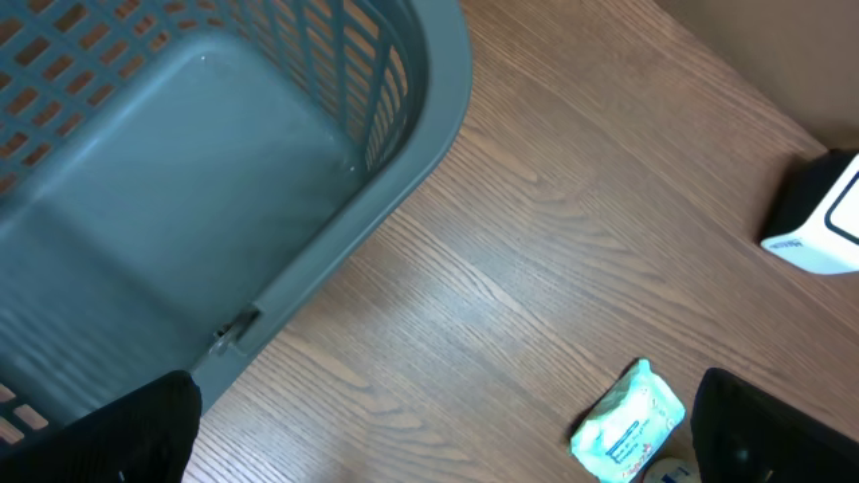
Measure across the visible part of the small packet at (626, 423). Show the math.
True size ≈ 7.4 cm
Edges: (600, 400), (656, 449)
Size in the image = √((656 - 600)² + (449 - 400)²) = 74 px
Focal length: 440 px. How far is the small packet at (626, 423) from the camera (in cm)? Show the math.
Distance = focal length · true size / size in the image = 440 · 7.4 / 74 = 44.0 cm
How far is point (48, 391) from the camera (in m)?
0.405
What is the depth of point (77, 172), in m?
0.421
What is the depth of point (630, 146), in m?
0.493
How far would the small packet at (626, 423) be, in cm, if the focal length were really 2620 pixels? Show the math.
Distance = focal length · true size / size in the image = 2620 · 7.4 / 74 = 262.0 cm
